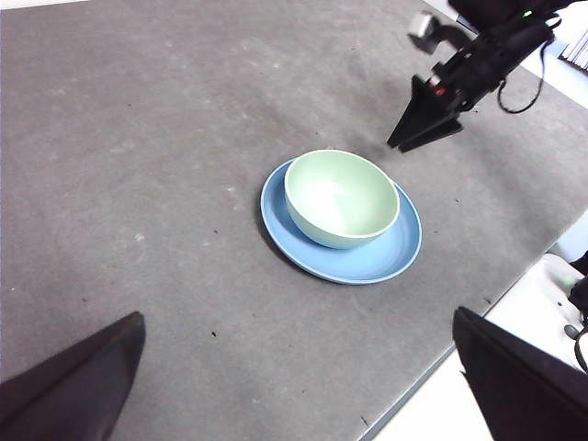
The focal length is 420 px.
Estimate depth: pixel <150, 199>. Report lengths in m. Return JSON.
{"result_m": 0.479}
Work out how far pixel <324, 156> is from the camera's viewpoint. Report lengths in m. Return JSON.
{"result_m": 0.544}
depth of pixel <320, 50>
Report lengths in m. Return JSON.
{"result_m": 0.779}
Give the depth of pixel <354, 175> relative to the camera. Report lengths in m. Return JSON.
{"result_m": 0.553}
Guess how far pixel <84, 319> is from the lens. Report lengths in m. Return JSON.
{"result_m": 0.380}
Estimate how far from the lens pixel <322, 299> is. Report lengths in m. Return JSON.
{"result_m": 0.448}
